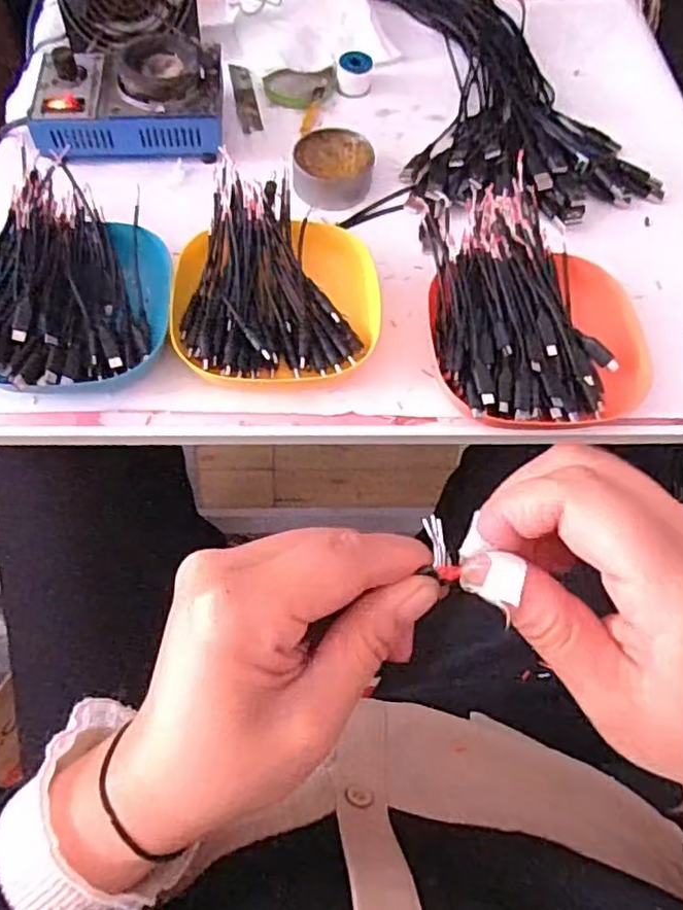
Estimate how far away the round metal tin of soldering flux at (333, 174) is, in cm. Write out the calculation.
Opposite edges: (333, 127), (333, 211)
Real size: about 6.7 cm
Apparent size = 211 - 127 = 84 px
Focal length: about 640 px
Distance from the camera = focal length * real size / apparent size = 640 * 6.7 / 84 = 51.0 cm
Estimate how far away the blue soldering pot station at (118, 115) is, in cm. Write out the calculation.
Opposite edges: (28, 109), (222, 109)
Real size: about 15.6 cm
Apparent size = 222 - 28 = 194 px
Distance from the camera = focal length * real size / apparent size = 640 * 15.6 / 194 = 51.5 cm
